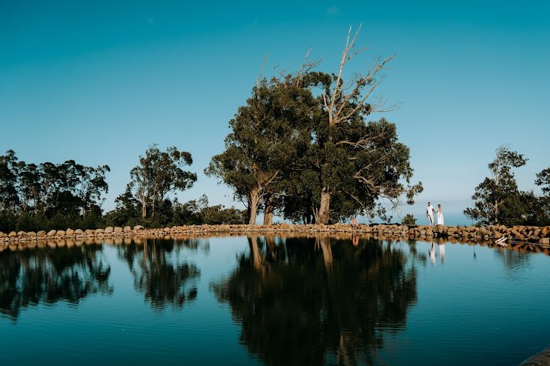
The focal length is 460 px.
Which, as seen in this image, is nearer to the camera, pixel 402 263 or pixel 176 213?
pixel 402 263

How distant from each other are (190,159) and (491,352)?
4058 centimetres

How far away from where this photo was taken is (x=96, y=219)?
38.6 meters

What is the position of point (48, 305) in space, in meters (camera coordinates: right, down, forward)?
(-5.58, 3.03, 11.44)

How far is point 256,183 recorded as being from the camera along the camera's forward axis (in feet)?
126

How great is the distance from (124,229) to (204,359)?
31.6m

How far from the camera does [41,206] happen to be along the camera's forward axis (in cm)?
4944

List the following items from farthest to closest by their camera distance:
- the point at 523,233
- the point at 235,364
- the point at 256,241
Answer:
the point at 256,241 > the point at 523,233 > the point at 235,364

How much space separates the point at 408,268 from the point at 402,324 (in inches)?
286

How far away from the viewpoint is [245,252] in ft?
72.1

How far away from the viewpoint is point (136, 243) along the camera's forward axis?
28.6m

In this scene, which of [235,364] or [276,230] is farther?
[276,230]

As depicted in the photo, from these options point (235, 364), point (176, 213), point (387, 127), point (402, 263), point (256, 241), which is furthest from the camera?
point (176, 213)

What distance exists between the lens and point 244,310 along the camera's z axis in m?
10.1

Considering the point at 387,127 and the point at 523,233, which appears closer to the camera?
the point at 523,233

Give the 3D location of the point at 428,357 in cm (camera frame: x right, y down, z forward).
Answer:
(230, 263, 679)

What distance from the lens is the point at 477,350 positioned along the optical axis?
23.3 ft

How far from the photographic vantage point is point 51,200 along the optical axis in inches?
1929

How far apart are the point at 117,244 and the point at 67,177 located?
82.3 ft

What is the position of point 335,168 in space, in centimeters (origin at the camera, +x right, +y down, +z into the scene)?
(440, -105, 3303)

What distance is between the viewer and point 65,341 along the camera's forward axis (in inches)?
330

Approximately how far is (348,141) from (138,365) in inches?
1230

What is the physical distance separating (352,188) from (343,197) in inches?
40.2
